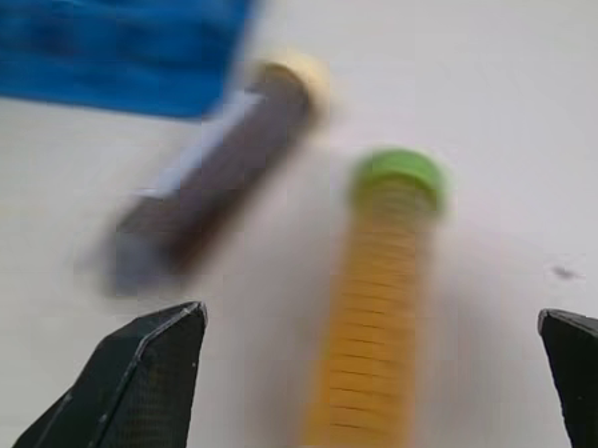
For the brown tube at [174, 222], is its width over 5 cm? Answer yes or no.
no
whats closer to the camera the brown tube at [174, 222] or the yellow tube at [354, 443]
the yellow tube
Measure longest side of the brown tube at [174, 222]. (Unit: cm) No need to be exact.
12 cm
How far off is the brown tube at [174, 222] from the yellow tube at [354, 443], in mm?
89 mm
